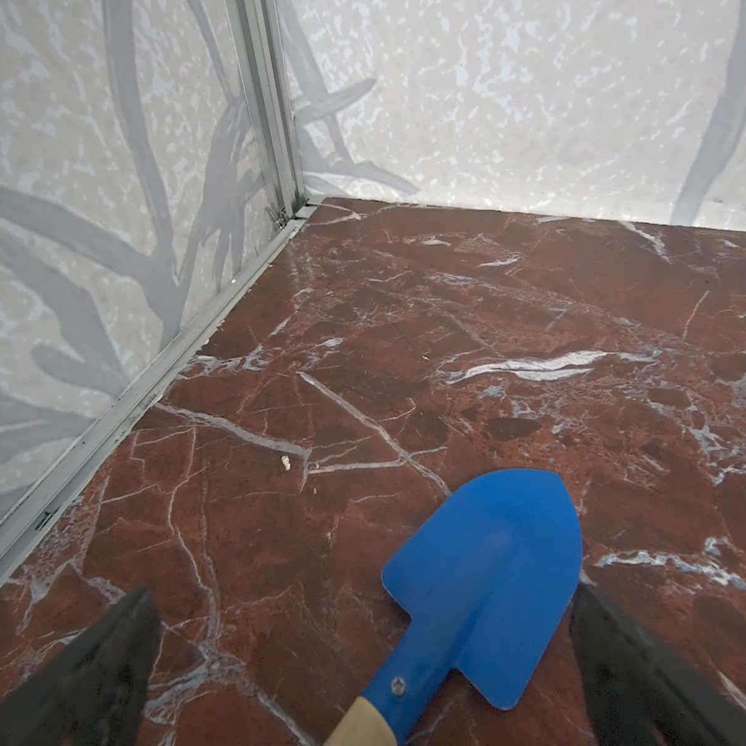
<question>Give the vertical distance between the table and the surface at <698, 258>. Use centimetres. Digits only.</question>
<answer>0.0</answer>
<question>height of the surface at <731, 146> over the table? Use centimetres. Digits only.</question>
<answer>4.6</answer>
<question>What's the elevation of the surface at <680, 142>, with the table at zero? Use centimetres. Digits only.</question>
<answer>4.8</answer>
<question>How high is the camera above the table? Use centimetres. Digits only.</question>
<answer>18.4</answer>
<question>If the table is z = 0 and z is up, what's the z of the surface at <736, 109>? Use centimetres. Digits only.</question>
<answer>7.0</answer>
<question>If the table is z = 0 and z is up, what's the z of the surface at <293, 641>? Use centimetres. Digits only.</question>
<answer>0.0</answer>
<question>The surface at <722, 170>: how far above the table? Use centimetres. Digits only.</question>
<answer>2.9</answer>
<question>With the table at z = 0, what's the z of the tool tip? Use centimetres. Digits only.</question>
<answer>8.2</answer>
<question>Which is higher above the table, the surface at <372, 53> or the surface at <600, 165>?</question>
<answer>surface at <372, 53></answer>
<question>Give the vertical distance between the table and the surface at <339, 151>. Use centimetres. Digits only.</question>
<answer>2.8</answer>
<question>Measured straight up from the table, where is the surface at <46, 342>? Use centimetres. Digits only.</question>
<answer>1.9</answer>
